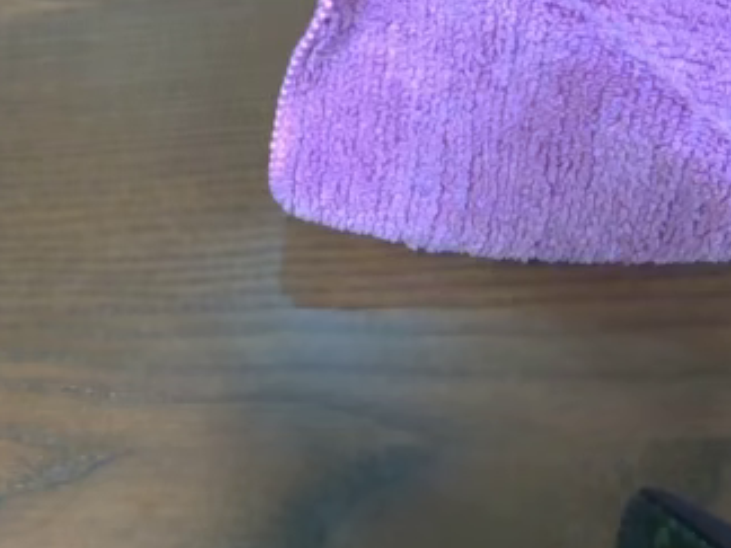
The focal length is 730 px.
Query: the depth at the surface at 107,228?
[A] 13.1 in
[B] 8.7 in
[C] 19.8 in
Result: B
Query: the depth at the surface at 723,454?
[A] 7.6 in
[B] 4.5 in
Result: A
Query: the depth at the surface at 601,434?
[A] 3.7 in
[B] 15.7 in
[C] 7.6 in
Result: C
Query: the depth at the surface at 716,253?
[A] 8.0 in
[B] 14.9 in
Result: A
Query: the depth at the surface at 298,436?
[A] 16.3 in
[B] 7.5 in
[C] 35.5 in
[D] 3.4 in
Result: B
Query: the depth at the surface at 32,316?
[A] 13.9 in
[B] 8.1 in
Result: B
